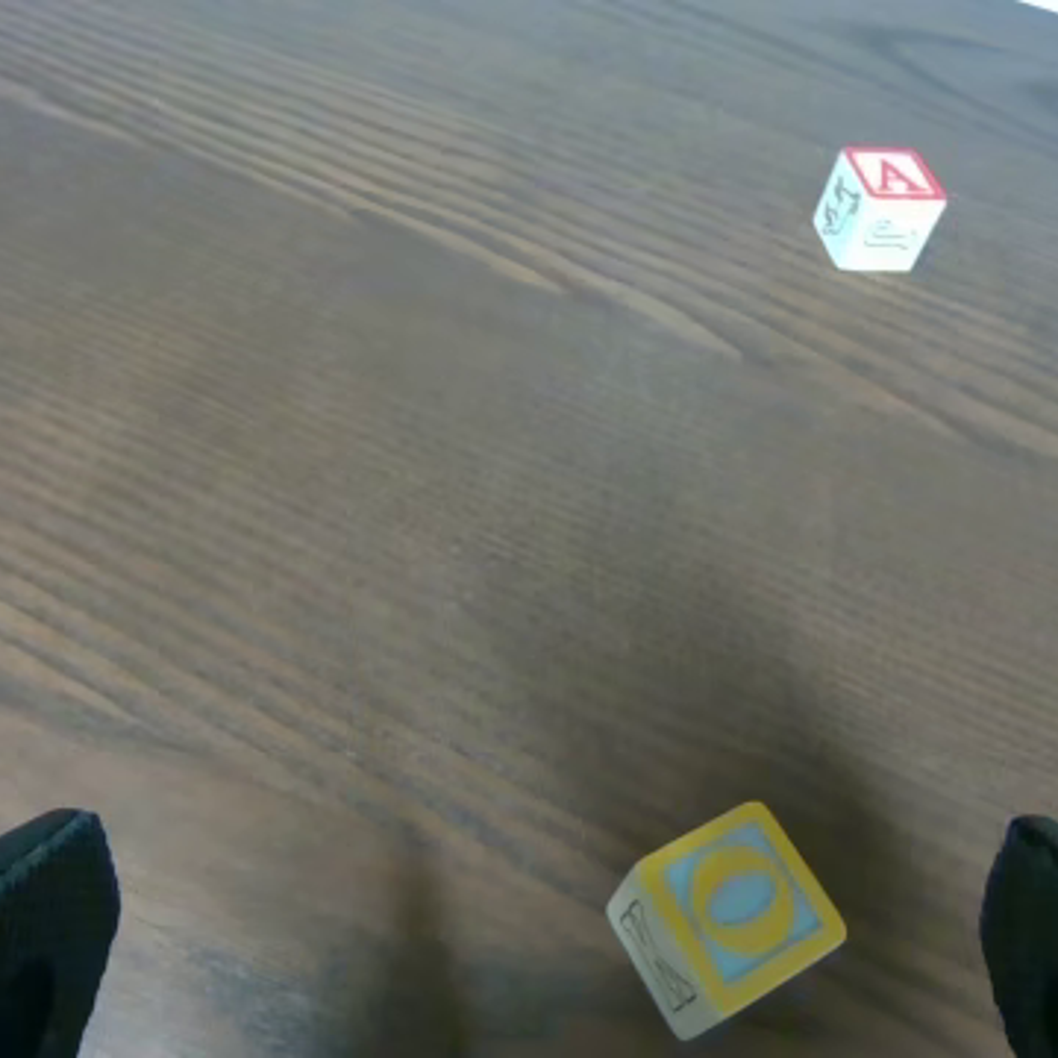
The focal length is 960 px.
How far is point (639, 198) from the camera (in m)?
0.347
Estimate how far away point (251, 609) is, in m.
0.228
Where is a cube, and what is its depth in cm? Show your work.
Position in the image: (721, 912)
Edge pixels: (639, 966), (804, 863)
Size in pixels = sqrt((804 - 639)^2 + (966 - 863)^2) = 195 px
Actual size ≈ 3.7 cm
Distance from the camera = focal length * actual size / size in pixels = 960 * 3.7 / 195 = 18.2 cm
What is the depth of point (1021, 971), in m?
0.089
